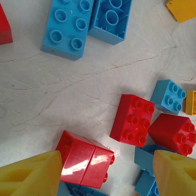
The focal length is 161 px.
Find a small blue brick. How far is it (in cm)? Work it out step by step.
Location: (169, 96)
Edges: (163, 112), (174, 82)
Span in the image = sqrt((174 - 163)**2 + (112 - 82)**2) = 32 px
Real span ~ 3.9 cm
Depth = focal length * real span / span in the image = 161 * 3.9 / 32 = 19.6 cm
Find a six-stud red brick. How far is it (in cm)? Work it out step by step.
Location: (132, 119)
Edges: (126, 143), (139, 97)
Span in the image = sqrt((139 - 126)**2 + (143 - 97)**2) = 48 px
Real span ~ 4.7 cm
Depth = focal length * real span / span in the image = 161 * 4.7 / 48 = 15.8 cm
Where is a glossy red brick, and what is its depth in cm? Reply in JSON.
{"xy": [84, 160], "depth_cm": 12.2}
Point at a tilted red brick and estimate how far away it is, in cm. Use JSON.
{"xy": [173, 132], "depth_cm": 16.4}
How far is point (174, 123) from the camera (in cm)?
17.4
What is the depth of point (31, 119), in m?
0.132
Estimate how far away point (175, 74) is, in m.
0.212
